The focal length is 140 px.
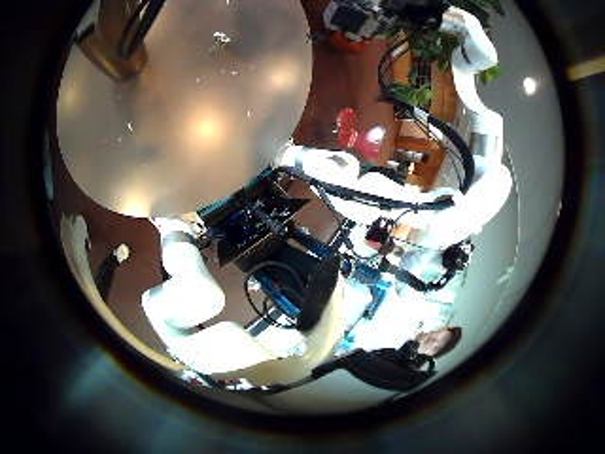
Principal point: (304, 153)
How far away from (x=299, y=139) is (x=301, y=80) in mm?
1139

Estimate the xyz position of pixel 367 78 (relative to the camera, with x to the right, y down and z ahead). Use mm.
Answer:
(1418, -1695, 2841)

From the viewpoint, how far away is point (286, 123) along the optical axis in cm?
48.4

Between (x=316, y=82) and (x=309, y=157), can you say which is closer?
(x=309, y=157)

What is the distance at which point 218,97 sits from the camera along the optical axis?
0.30 metres

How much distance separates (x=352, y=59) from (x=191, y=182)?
2.87 metres

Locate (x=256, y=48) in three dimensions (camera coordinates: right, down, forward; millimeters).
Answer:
(-141, -304, 341)

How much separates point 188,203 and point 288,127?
1.253ft

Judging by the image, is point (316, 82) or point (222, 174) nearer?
point (222, 174)

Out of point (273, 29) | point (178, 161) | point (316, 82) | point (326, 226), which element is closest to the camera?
point (178, 161)

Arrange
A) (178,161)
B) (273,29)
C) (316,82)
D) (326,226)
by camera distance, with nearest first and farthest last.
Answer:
1. (178,161)
2. (273,29)
3. (316,82)
4. (326,226)

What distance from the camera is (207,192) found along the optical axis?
32.1 centimetres

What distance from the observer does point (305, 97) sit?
52.7 centimetres

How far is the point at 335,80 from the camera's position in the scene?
6.387 ft

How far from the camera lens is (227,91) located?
318mm

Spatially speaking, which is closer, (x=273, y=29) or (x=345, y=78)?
(x=273, y=29)

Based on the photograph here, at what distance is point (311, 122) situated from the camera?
1.72 metres

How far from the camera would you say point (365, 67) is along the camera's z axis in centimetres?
268.3

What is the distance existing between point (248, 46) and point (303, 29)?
0.27 metres

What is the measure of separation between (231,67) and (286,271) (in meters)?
0.88

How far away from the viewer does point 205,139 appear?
0.30 meters

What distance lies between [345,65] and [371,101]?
1490 millimetres

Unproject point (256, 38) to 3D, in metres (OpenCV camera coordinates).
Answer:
(-0.142, -0.334, 0.331)
